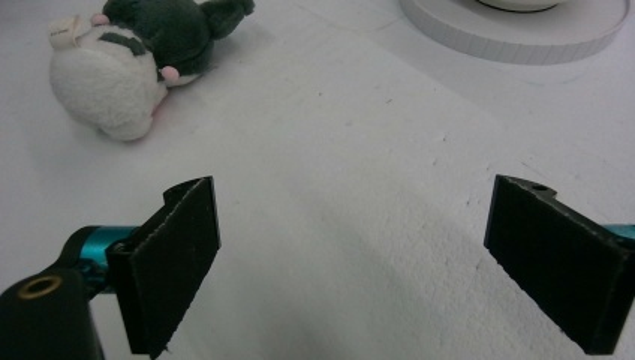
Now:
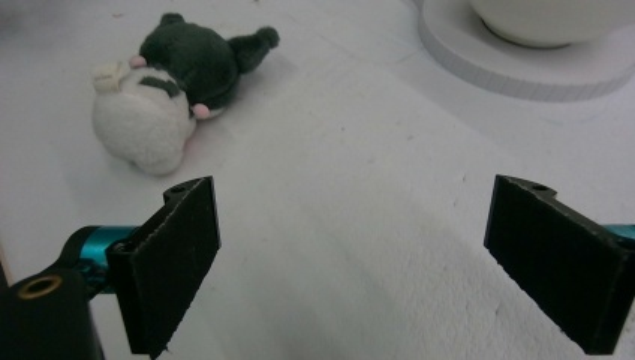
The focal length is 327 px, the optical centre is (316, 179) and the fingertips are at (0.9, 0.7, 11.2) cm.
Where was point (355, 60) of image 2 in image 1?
[334, 29]
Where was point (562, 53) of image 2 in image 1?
[545, 15]
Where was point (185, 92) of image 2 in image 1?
[152, 52]
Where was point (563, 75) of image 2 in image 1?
[546, 37]
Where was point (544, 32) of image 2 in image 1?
out of view
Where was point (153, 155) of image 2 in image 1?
[117, 116]
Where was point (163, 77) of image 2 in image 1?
[127, 34]
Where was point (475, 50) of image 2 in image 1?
[456, 14]
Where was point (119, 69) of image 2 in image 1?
[76, 24]
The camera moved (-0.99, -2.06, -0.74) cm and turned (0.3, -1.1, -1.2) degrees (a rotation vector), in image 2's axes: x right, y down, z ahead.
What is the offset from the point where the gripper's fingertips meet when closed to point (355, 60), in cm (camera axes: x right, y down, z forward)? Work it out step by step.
Match in image 1: (334, 29)
Lens distortion: small
Corrected for the turn = (334, 29) rotated by (-0.3, 1.1, 1.2) degrees = (343, 31)
Parallax in y = 31 - 60 = -29 px
Pixels from centre = 31 - 179 = -148 px
Depth = (focal length * move down - pixels from centre * move ahead) / parallax = (327 * (-2.06) - (-148) * (-0.74)) / (-29) = (-673.62 - 109.52) / (-29) = -783.14 / (-29) = 27.0 cm
Right of the camera = (x - centre x) * depth / focal length = (355 - 316) * 27.0 / 327 = 3.2 cm
Down from the camera = (y - centre y) * depth / focal length = (60 - 179) * 27.0 / 327 = -9.8 cm
Offset = (right, down, depth) - fingertips = (3.2, -9.8, 27.0) - (0.9, 0.7, 11.2) = (2.3, -10.5, 15.8) cm
Between the fingers? no
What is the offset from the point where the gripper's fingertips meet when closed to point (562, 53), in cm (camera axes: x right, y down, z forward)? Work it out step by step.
Match in image 1: (545, 15)
Lens distortion: small
Corrected for the turn = (545, 15) rotated by (-0.3, 1.1, 1.2) degrees = (557, 20)
Parallax in y = 20 - 53 = -33 px
Pixels from centre = 20 - 179 = -159 px
Depth = (focal length * move down - pixels from centre * move ahead) / parallax = (327 * (-2.06) - (-159) * (-0.74)) / (-33) = (-673.62 - 117.66) / (-33) = -791.28 / (-33) = 24.0 cm
Right of the camera: about 18.2 cm
Down from the camera: about -9.4 cm
Offset = (right, down, depth) - fingertips = (18.2, -9.4, 24.0) - (0.9, 0.7, 11.2) = (17.3, -10.1, 12.8) cm
Between the fingers? no
